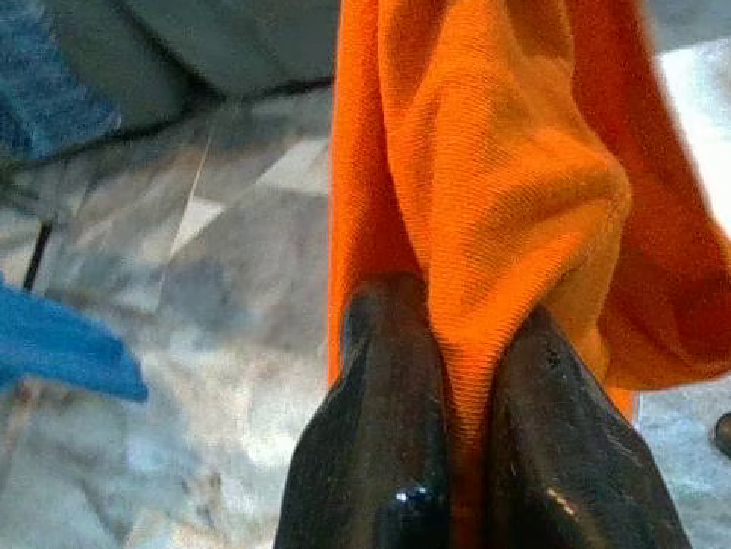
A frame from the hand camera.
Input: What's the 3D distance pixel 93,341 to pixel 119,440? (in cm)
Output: ~27.5 centimetres
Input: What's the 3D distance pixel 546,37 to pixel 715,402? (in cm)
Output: ~78.6 centimetres
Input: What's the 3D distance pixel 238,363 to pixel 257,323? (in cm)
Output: ~7.2 centimetres
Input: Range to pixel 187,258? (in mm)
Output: ~1177 millimetres
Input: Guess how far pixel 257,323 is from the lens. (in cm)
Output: ~105.0 centimetres
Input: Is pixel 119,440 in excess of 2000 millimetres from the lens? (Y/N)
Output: N
